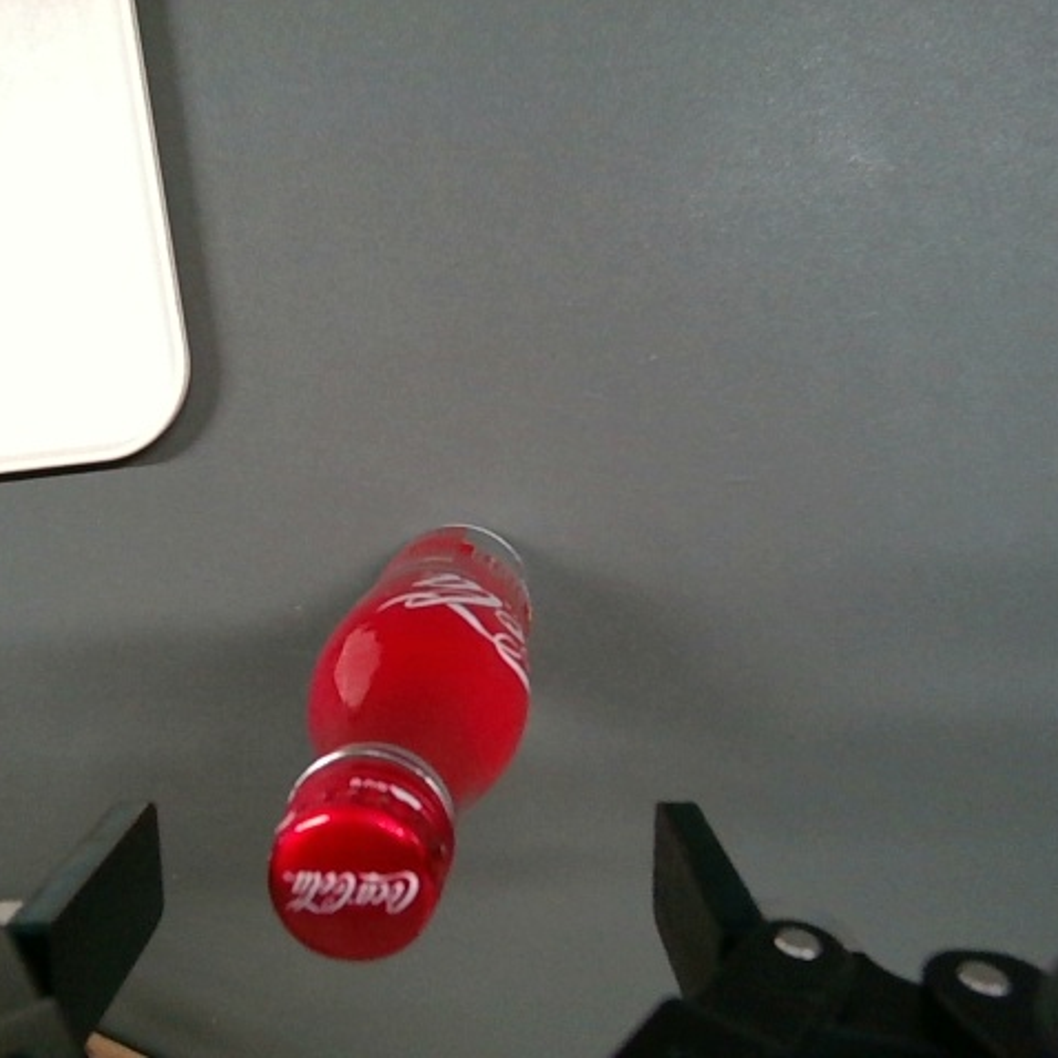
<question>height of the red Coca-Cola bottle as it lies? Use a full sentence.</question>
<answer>In this pose, the height of the red Coca-Cola bottle is 17.5 centimetres.</answer>
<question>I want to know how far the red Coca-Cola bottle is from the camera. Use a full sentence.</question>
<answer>The distance from the camera to the red Coca-Cola bottle is 16.8 centimetres.</answer>
